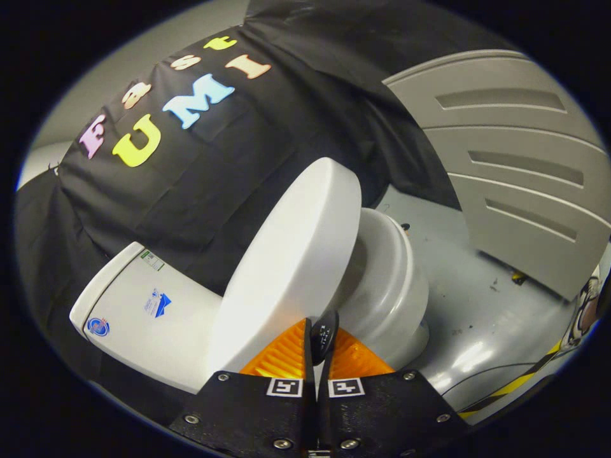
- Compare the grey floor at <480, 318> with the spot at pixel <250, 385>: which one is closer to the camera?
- Going with the spot at pixel <250, 385>.
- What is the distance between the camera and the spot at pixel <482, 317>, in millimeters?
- Estimated at 310 millimeters.
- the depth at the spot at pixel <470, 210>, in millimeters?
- Close to 344 millimeters.
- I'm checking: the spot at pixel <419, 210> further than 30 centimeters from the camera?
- yes
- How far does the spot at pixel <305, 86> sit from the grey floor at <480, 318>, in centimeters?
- The distance is about 135.5 centimeters.
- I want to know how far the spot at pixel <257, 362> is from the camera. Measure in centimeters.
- Approximately 8.4 centimeters.
